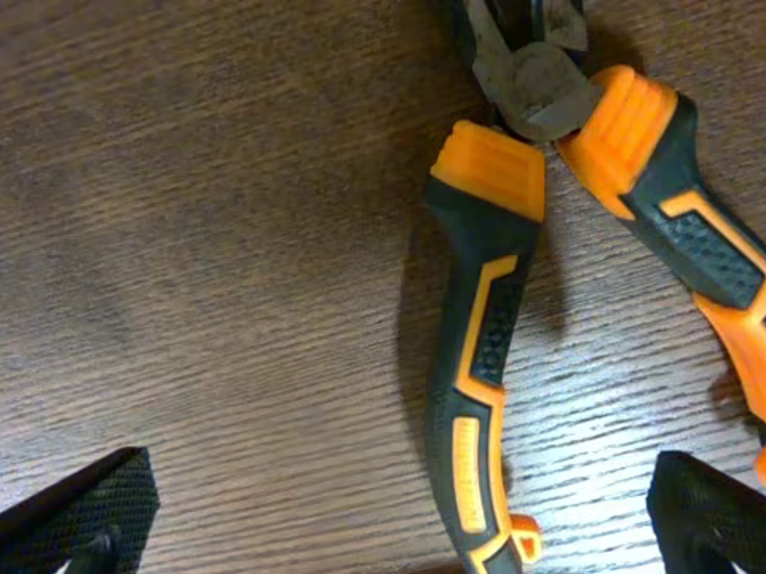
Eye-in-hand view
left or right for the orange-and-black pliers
right
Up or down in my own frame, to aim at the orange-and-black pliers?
up
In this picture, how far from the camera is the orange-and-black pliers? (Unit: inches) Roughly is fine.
3 in
